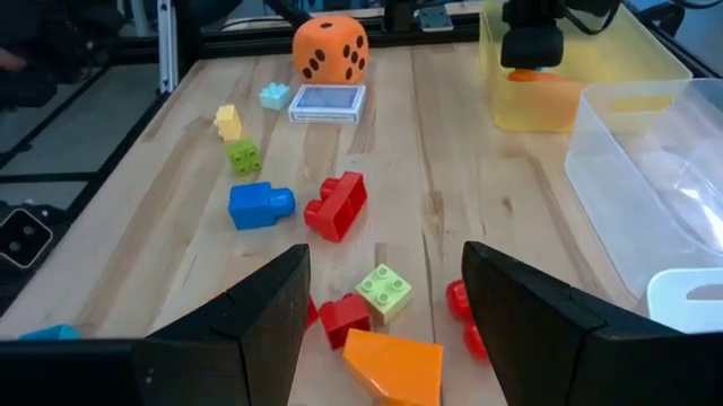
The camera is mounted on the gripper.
To put the orange wedge block at [393, 367] where the blue block at [260, 204] is, should it go right or left in the photo?
=> Left.
In this gripper-camera shot, is the orange die positioned more than 0.65 m from the fingertips, measured point to point?
=> No.
Moving 0.1 m along the pointing direction, do the gripper's fingertips overshoot the blue block at [260, 204]?
=> No.
What's the horizontal direction, as seen in this image, that the card should be moved to line up with the gripper?
=> Right.
Seen from the wrist camera, is moving the green block at [383, 285] toward the blue block at [260, 204] a move to the right or to the left?
=> Left.
Looking at the frame, which way is the green block at [383, 285] from the card, up or down?
=> Down.
